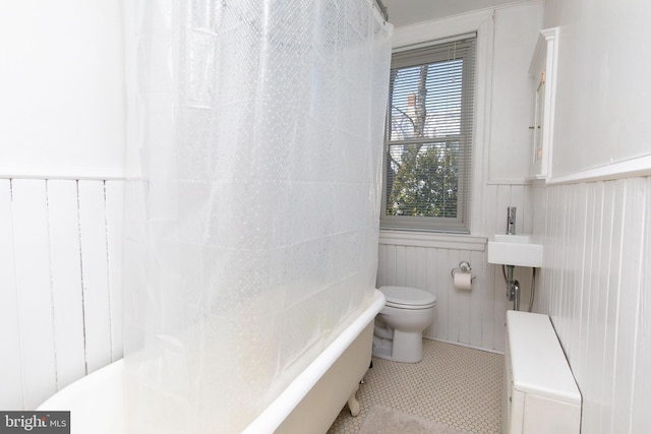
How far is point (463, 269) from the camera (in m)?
2.49
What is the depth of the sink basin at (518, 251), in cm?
195.3
